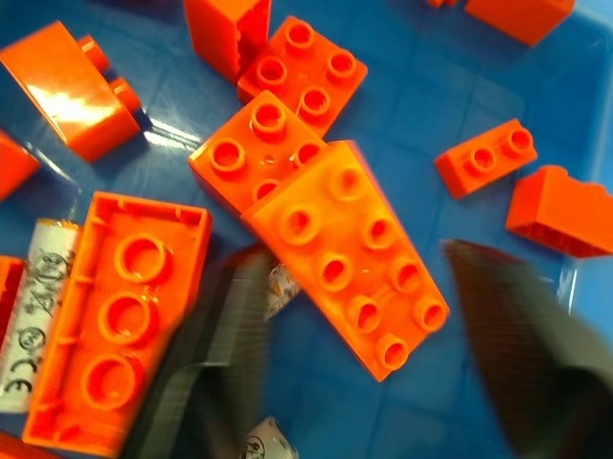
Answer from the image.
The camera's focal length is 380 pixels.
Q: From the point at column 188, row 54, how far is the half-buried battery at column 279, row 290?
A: 0.090 meters.
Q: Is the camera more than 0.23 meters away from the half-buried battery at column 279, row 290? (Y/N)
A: N.
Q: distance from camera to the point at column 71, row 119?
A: 0.103 meters.
